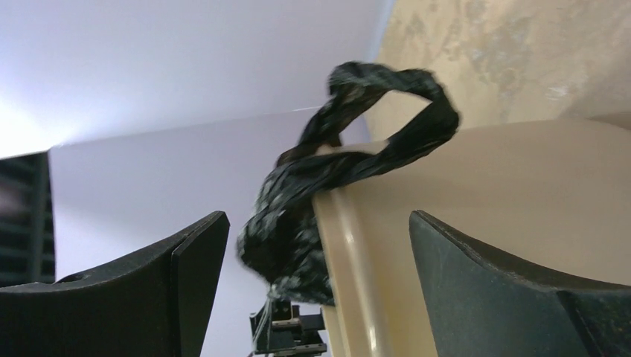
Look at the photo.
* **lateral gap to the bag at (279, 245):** left 0.9 in
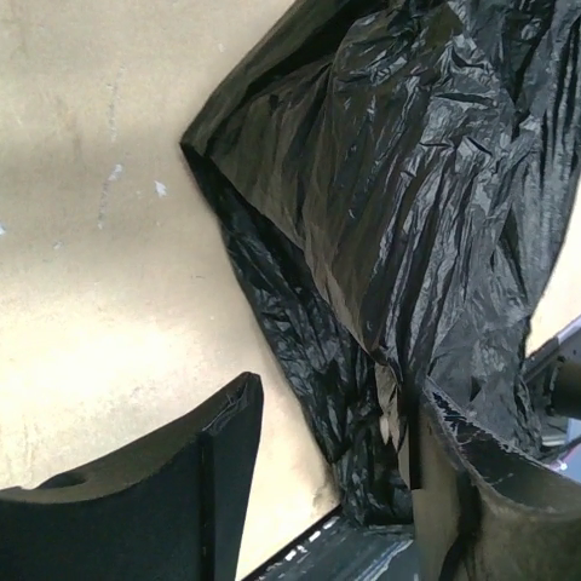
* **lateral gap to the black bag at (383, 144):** right 0.6 in
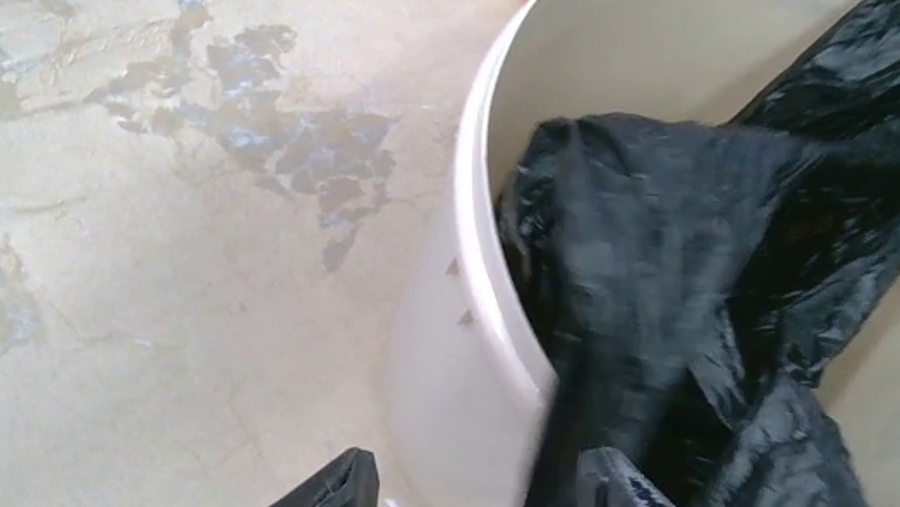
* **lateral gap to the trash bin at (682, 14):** right 2.8 in
